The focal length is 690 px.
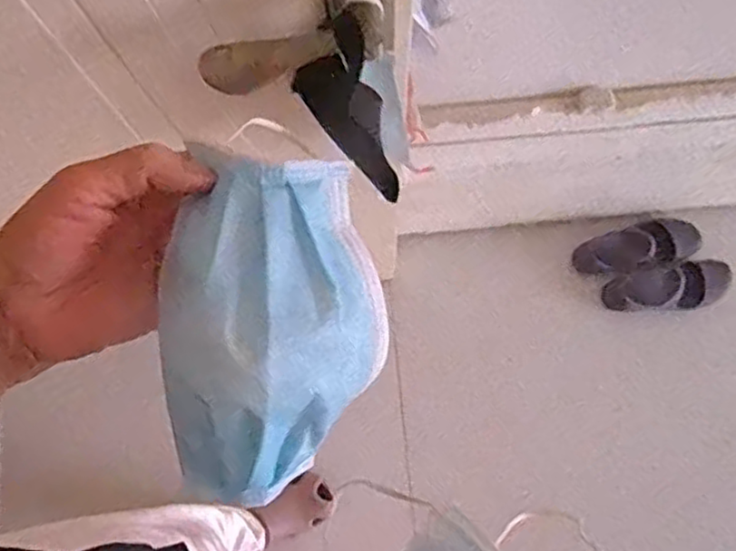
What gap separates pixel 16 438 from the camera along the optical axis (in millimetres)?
1217

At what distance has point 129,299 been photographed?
0.31 metres

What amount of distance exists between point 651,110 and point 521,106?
19.1cm

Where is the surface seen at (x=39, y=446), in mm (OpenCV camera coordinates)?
(-575, 299, 1209)

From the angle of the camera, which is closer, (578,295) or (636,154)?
(636,154)

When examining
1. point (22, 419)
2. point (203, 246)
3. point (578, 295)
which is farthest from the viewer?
point (578, 295)

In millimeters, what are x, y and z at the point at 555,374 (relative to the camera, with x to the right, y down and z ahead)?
(370, 196, 1373)

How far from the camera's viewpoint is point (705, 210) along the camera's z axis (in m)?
1.35

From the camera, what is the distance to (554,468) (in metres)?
1.27

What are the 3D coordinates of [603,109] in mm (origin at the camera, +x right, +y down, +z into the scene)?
(324, -229, 957)

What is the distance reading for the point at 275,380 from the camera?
277mm

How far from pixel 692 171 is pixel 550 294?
1.126ft

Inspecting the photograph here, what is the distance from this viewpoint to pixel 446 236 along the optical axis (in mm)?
1416

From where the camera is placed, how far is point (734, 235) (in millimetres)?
1365

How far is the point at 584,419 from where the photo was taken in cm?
132.4

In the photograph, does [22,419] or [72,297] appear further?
[22,419]

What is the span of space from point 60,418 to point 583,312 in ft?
3.28

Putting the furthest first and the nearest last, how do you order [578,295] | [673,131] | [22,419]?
[578,295] → [22,419] → [673,131]

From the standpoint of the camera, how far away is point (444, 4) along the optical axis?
25.69 inches

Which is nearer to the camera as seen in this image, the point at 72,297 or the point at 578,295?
the point at 72,297

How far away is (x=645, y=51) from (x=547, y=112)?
14.1 centimetres

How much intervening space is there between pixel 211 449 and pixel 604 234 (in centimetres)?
118.2

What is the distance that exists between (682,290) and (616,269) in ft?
0.40
